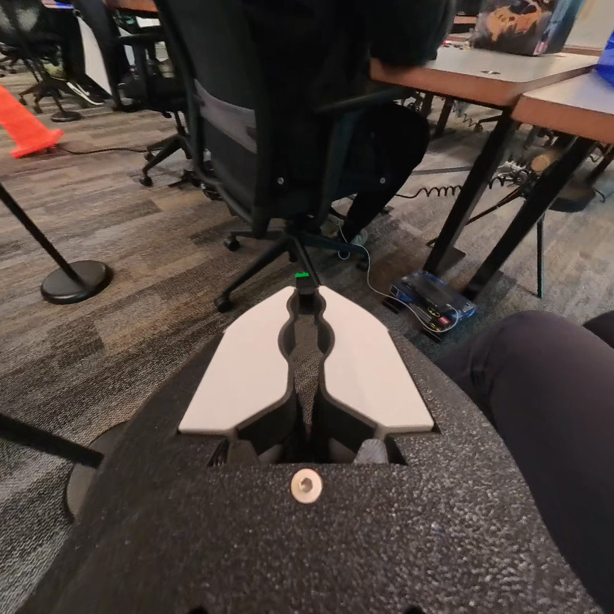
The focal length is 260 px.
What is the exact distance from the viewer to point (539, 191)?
0.725 meters

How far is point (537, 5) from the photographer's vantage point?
65.0cm

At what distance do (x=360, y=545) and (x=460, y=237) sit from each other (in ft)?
5.374

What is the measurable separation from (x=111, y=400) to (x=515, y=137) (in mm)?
3544

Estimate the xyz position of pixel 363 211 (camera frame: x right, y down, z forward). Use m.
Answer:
(0.225, -0.378, 1.020)

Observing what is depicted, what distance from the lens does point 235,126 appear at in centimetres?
60.6

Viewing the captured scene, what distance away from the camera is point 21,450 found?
2.262 ft

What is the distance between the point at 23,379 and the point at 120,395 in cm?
32.8

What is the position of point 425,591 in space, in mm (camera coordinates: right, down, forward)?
(18, 42, 38)

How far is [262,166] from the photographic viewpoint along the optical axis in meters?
0.557

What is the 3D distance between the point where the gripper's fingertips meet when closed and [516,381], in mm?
257

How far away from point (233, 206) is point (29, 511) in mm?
927

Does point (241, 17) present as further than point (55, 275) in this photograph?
No

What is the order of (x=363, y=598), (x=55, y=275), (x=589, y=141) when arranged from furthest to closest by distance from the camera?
(x=55, y=275), (x=589, y=141), (x=363, y=598)

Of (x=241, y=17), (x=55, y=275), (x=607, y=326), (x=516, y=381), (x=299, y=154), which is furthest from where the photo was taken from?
(x=55, y=275)

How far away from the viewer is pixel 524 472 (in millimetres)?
232

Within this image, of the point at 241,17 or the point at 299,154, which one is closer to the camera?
the point at 241,17

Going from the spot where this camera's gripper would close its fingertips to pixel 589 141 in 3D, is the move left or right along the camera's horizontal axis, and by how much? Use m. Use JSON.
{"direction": "right", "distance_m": 0.696}

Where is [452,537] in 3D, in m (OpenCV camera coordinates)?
(0.024, 0.038, 0.043)

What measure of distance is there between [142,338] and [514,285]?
1.551m

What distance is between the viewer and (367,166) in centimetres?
66.6

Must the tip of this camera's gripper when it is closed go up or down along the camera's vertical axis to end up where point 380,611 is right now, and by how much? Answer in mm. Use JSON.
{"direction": "down", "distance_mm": 52}

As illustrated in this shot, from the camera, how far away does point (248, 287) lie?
109.8 centimetres

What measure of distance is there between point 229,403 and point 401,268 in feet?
4.080

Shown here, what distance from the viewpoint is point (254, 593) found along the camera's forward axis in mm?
38

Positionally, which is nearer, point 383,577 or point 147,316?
point 383,577

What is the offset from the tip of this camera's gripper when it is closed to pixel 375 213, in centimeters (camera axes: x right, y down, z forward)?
(27.1, -36.2, 87.2)
